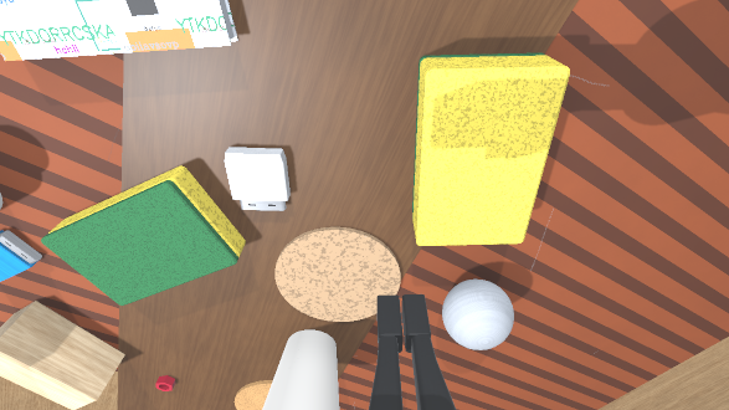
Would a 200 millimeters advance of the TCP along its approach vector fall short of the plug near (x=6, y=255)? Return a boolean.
False

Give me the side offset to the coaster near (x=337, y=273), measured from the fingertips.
Maybe 39 millimeters left.

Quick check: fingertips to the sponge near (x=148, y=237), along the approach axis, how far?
It's 107 millimeters.

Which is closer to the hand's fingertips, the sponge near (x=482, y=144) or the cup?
The sponge is the nearer one.

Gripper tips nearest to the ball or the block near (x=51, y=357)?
The ball is closer.

